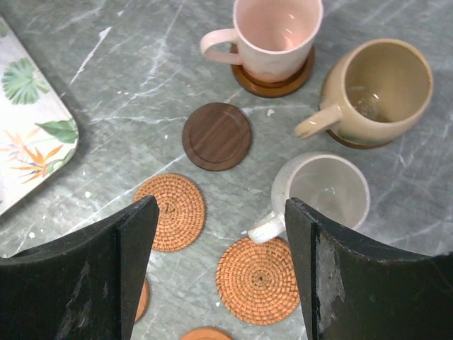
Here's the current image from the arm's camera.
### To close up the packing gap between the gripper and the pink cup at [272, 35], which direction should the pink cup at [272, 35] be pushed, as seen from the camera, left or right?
Left

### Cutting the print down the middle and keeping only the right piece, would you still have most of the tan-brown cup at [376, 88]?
Yes

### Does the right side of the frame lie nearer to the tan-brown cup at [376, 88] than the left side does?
Yes

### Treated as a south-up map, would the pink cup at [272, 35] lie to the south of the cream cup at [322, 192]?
Yes

